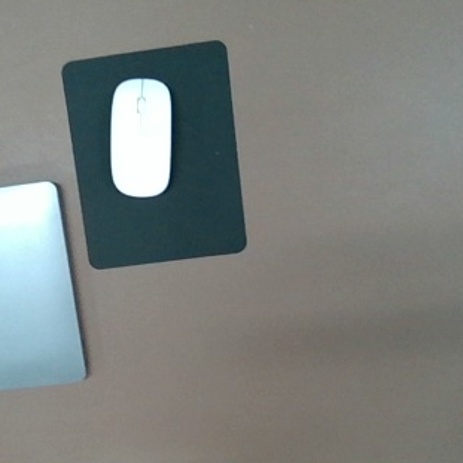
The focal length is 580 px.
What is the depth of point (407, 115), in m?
0.56
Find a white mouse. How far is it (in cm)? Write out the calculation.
Position in the image: (142, 99)
Endpoints: (140, 79), (140, 197)
Span in the image = 197 - 79 = 118 px
Physical span ~ 11.2 cm
Distance from the camera = focal length * physical span / span in the image = 580 * 11.2 / 118 = 55.1 cm
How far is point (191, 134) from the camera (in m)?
0.58
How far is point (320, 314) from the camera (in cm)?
60.5
